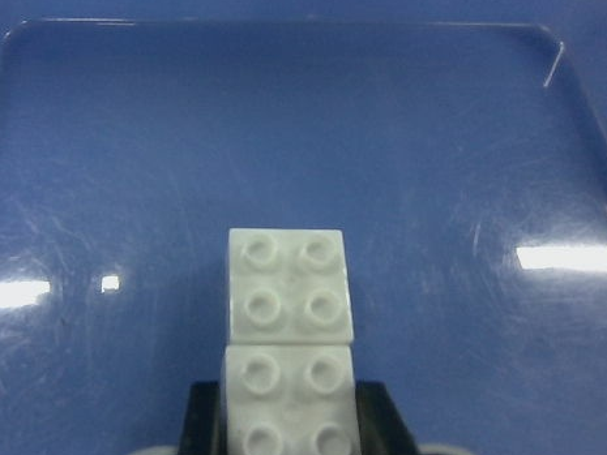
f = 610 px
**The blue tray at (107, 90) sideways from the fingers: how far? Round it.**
6 cm to the left

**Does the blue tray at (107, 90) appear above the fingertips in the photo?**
Yes

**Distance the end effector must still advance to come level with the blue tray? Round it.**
About 6 cm

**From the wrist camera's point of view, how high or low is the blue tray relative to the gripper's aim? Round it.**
9 cm up

